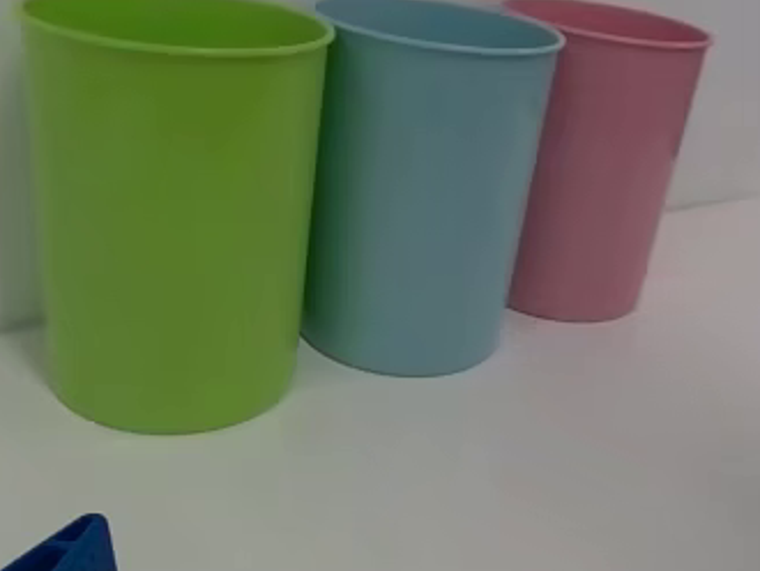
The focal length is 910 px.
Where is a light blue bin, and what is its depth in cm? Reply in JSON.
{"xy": [427, 160], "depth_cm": 54.4}
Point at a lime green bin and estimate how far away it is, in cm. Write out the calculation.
Position in the image: (173, 178)
Edges: (38, 209), (309, 209)
Apparent size = 309 - 38 = 271 px
Physical size ≈ 14.5 cm
Depth = focal length × physical size / apparent size = 910 × 14.5 / 271 = 48.7 cm
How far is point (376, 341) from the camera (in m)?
0.603
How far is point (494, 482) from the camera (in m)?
0.522
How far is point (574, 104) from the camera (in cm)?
63.9
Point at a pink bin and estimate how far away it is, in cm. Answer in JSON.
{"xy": [618, 107], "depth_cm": 63.9}
